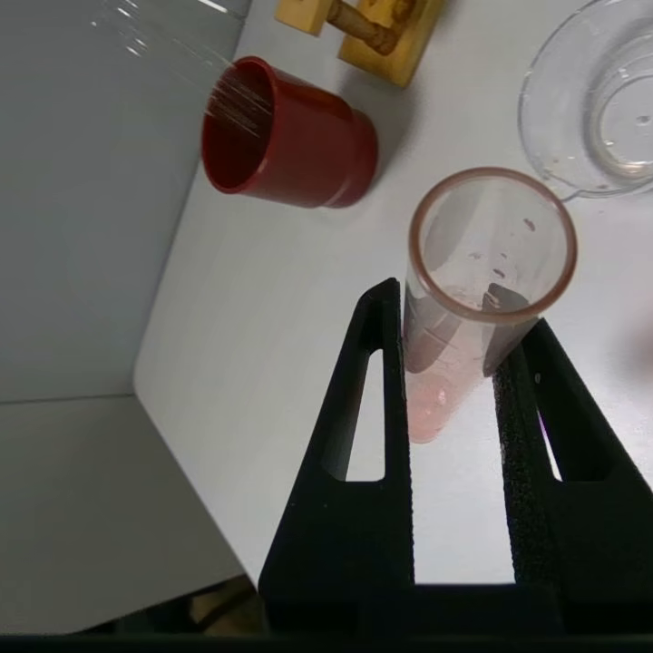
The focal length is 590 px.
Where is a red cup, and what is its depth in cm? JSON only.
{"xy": [289, 141], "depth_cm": 33.7}
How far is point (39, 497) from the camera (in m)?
0.669
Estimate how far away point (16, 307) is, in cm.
52.6
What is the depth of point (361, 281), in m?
0.405
